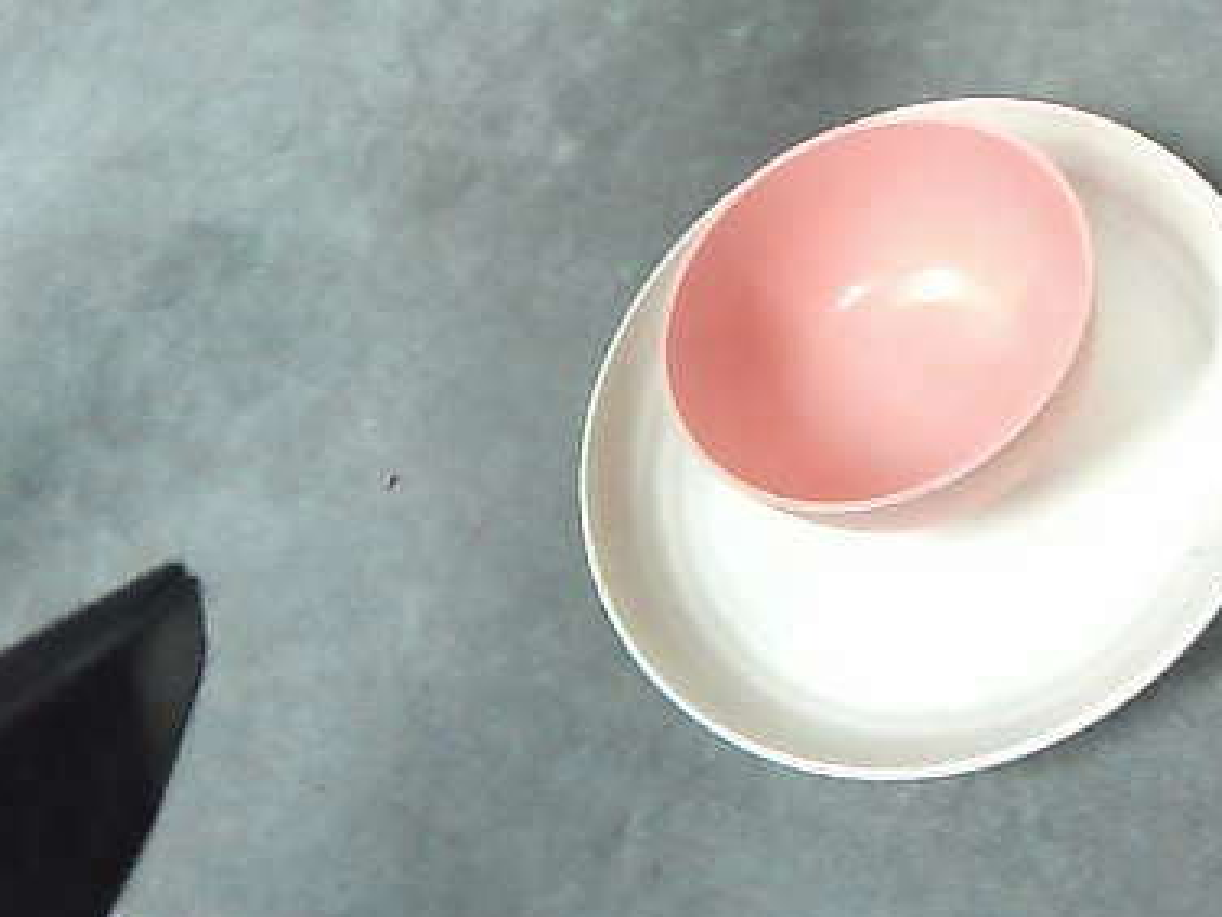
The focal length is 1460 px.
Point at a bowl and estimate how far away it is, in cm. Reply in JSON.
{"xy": [879, 310], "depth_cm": 44.7}
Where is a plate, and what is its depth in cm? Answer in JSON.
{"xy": [1041, 619], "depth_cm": 37.2}
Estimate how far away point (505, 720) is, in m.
0.431
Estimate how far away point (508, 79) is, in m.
0.586
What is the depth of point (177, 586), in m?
0.121
